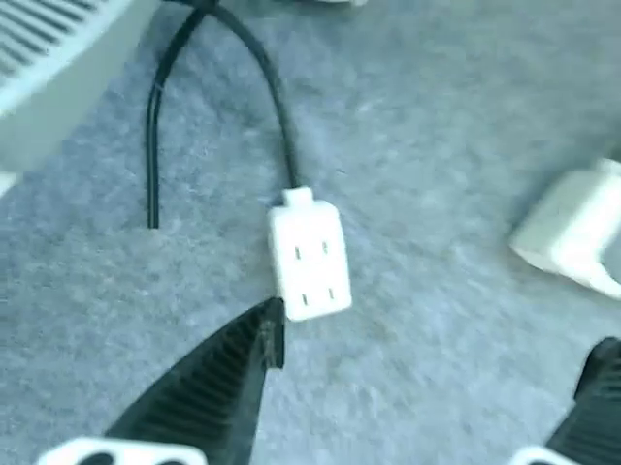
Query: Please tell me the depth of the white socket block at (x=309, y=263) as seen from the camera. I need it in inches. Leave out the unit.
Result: 7.6
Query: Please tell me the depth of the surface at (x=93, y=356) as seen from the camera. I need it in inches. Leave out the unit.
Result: 7.7
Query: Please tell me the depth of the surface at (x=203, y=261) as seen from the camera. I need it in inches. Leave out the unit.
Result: 7.7
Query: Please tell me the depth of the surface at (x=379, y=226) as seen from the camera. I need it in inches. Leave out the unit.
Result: 8.0
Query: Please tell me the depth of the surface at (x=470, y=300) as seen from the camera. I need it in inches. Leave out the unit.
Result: 8.5
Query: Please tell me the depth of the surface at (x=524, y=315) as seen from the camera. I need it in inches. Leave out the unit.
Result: 8.7
